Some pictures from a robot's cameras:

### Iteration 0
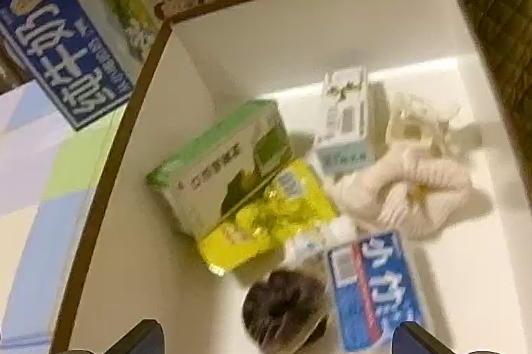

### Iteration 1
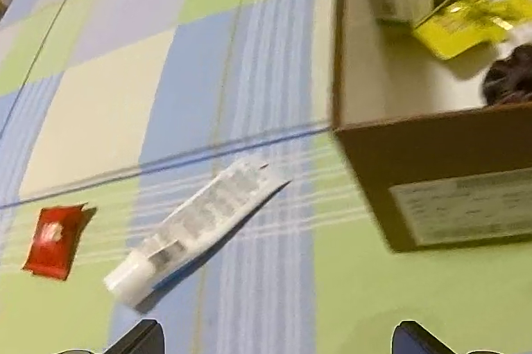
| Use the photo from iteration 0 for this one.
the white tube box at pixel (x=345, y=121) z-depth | 15.0 in |
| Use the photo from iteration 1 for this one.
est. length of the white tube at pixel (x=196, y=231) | 5.5 in |
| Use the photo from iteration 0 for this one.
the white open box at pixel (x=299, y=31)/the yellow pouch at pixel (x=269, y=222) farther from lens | The white open box |
